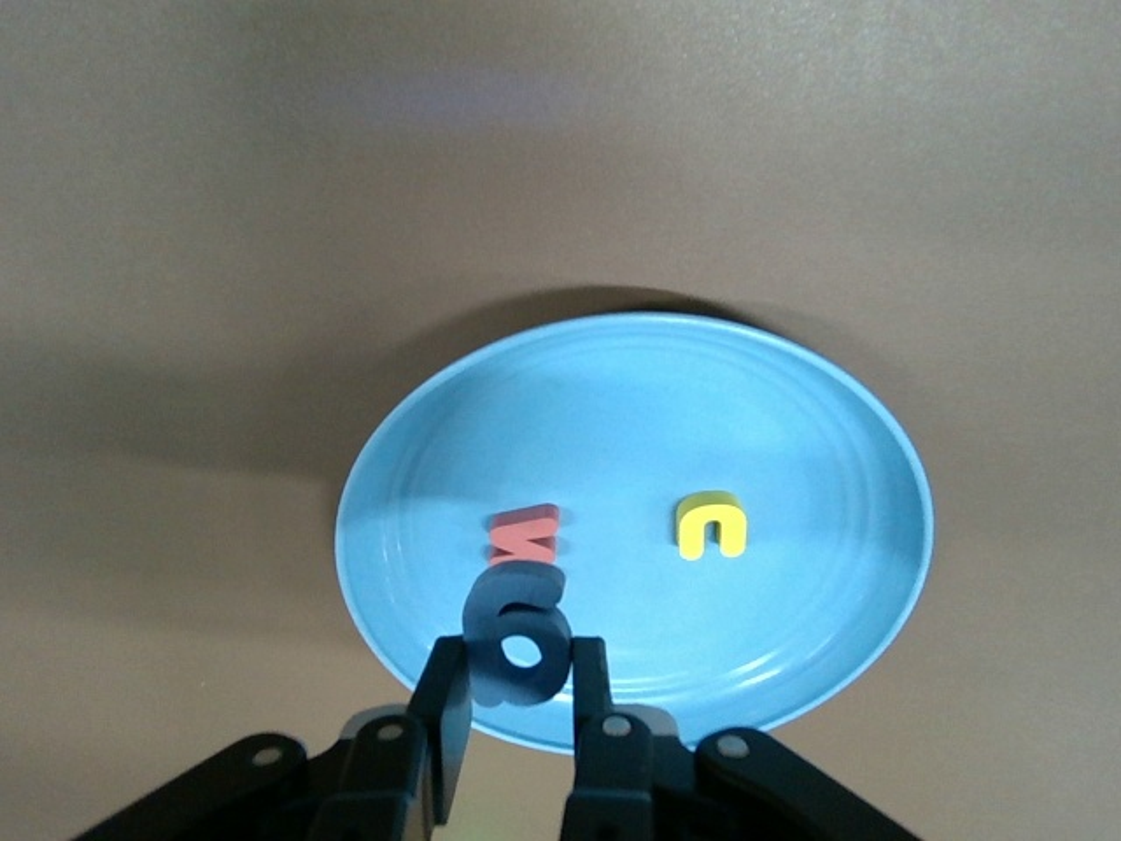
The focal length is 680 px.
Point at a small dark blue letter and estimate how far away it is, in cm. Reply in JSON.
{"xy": [521, 635], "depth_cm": 14.6}
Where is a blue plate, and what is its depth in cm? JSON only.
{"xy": [825, 526], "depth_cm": 23.4}
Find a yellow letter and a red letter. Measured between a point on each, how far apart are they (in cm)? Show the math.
Yellow letter: pixel (710, 505), depth ≈ 22.8 cm
Red letter: pixel (528, 533), depth ≈ 23.6 cm
Gap across the image ≈ 6.3 cm
Depth gap = 23.6 - 22.8 = 0.8 cm
Straight-line distance = √(gap across the image² + depth gap²) = √(6.3² + 0.8²) = 6.4 cm
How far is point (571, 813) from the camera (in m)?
0.088
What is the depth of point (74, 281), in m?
0.203
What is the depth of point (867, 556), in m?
0.235
